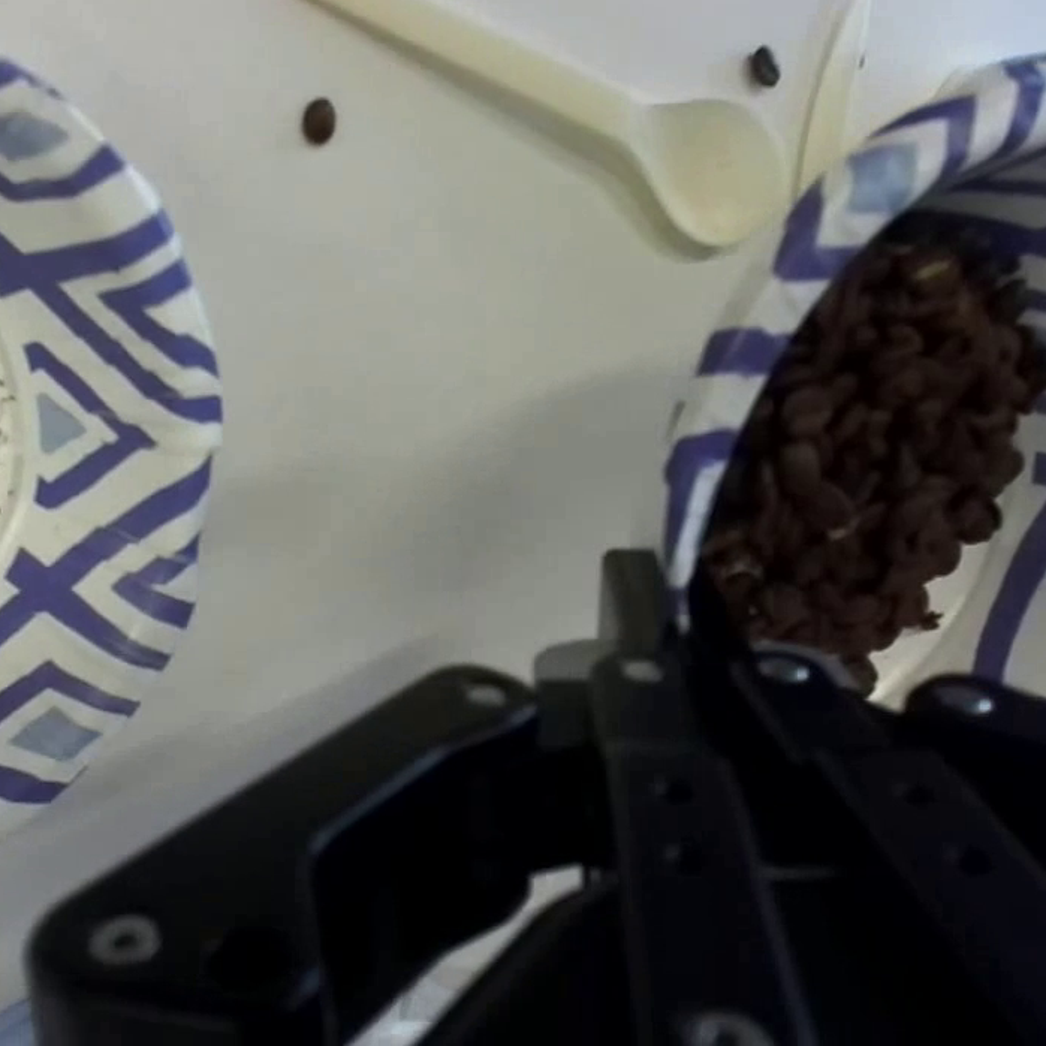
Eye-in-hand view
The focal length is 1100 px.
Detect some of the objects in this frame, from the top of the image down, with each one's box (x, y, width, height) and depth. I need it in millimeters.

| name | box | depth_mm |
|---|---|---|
| coffee bean | [301, 97, 36, 50] | 224 |
| coffee bean | [899, 247, 63, 51] | 176 |
| coffee bean | [780, 386, 54, 52] | 171 |
| coffee bean | [777, 440, 45, 55] | 173 |
| coffee bean | [802, 482, 54, 52] | 178 |
| coffee bean | [952, 495, 49, 50] | 204 |
| coffee bean | [757, 585, 53, 42] | 187 |

